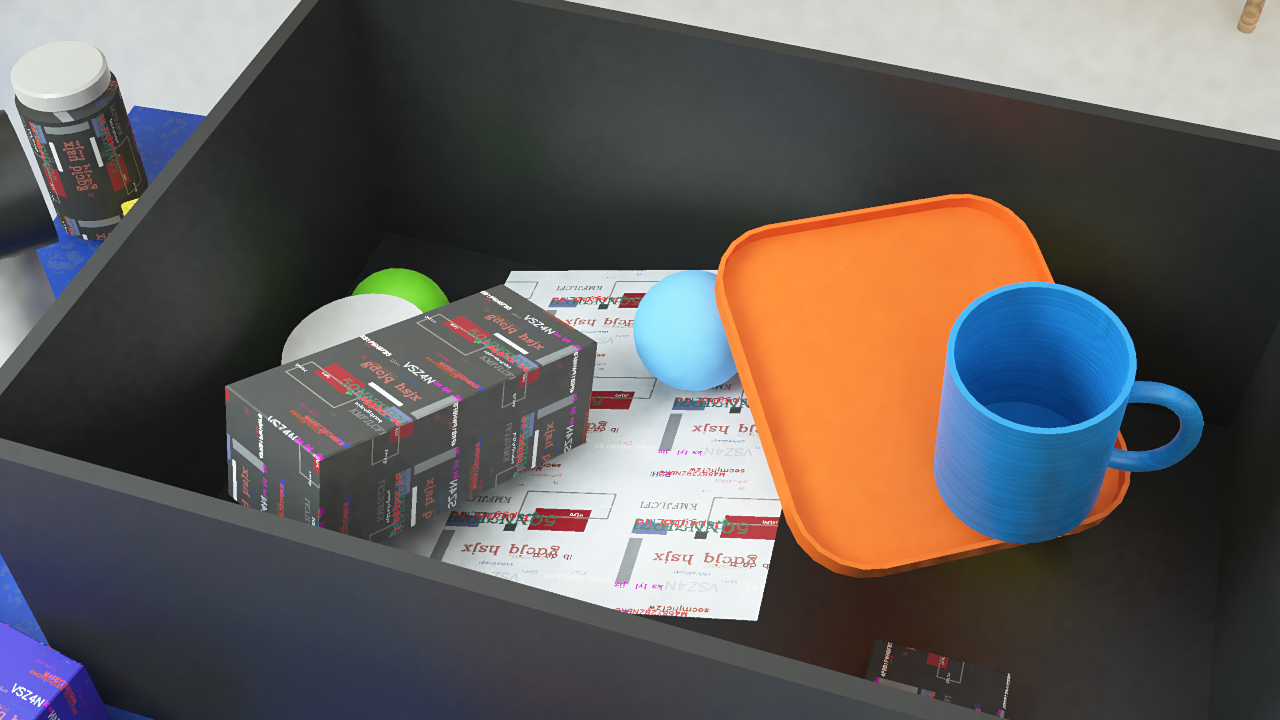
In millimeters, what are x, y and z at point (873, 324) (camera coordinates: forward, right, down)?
(803, 125, -19)

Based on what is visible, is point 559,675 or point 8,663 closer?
point 559,675

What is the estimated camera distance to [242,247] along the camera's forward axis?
34.00 inches

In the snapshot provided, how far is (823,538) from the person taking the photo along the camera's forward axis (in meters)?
0.741

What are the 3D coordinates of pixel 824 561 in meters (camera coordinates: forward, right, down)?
(0.733, 0.090, 0.098)

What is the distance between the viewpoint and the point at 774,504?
753 mm

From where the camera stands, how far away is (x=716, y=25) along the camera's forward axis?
2.451 m

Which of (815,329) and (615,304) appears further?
(615,304)

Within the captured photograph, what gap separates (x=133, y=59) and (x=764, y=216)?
1.726 meters

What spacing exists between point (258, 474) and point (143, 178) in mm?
422

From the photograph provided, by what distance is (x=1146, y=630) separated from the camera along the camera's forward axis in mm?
850

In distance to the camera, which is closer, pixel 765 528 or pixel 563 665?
pixel 563 665

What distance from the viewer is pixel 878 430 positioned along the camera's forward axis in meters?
0.773

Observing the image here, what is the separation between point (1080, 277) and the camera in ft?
2.954

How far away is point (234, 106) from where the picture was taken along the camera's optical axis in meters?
0.817

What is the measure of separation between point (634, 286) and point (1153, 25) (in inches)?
71.36

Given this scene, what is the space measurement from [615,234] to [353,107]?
0.188m
